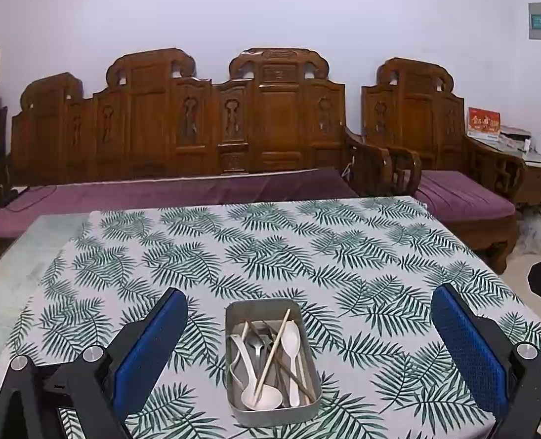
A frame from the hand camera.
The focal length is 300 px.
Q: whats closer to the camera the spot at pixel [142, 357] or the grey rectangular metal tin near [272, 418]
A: The spot at pixel [142, 357].
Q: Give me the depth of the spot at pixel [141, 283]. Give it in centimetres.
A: 61.4 centimetres.
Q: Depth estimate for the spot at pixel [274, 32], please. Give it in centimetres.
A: 137.9 centimetres.
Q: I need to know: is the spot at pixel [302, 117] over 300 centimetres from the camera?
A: No.
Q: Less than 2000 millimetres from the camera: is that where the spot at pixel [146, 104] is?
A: Yes.
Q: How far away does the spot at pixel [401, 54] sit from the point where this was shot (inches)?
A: 56.6 inches.
